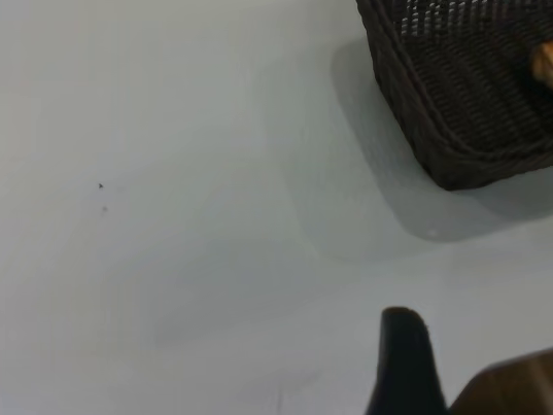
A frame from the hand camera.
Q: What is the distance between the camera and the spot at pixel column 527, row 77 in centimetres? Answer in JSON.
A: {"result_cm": 49.7}
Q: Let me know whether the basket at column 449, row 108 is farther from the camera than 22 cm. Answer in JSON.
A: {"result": true}
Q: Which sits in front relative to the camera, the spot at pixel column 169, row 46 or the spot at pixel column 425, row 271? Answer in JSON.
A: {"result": "spot at pixel column 425, row 271"}
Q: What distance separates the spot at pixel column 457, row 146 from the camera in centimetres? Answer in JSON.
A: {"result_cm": 37.9}
